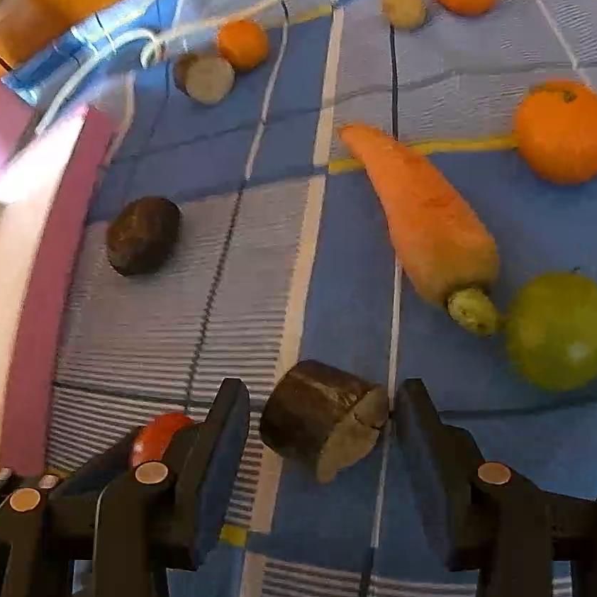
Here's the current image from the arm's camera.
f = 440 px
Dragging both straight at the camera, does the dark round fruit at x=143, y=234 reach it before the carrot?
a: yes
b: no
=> b: no
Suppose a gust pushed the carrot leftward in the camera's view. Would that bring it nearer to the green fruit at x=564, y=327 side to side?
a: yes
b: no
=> b: no
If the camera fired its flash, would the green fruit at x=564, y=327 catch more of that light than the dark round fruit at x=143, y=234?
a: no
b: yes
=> b: yes
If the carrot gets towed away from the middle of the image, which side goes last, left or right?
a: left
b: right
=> a: left
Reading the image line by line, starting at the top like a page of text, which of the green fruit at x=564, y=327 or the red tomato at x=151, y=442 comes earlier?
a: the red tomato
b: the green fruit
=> b: the green fruit
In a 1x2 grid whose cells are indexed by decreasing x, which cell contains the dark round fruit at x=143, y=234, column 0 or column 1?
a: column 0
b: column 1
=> b: column 1
